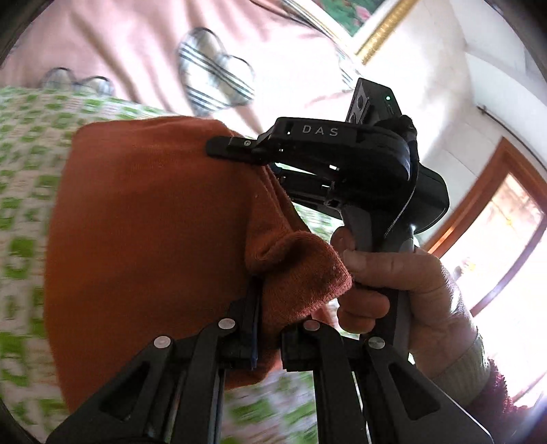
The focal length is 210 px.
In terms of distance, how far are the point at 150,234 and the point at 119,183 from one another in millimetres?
48

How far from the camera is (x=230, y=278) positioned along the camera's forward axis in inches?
4.56

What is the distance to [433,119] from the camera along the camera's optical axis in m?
1.038

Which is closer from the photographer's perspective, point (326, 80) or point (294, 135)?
point (294, 135)

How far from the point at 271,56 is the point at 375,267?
1.681ft

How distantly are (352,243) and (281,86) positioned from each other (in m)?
0.490

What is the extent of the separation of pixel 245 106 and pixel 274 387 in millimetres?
515

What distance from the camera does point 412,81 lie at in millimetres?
747

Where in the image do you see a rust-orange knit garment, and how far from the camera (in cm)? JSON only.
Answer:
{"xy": [144, 222], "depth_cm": 11.5}

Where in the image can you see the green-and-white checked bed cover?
(24, 212)

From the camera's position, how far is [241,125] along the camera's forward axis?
0.473 metres

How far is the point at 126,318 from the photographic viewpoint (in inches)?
3.49

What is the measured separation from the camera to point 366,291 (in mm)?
101

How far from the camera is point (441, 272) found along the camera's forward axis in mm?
82

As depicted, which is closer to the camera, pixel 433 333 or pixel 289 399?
pixel 433 333

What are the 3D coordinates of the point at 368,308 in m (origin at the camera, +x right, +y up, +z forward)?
(0.052, -0.041, 0.096)

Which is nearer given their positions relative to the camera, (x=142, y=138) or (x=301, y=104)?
(x=142, y=138)

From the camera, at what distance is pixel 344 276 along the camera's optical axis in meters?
0.084

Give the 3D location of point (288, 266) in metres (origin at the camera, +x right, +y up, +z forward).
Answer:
(0.009, -0.016, 0.093)
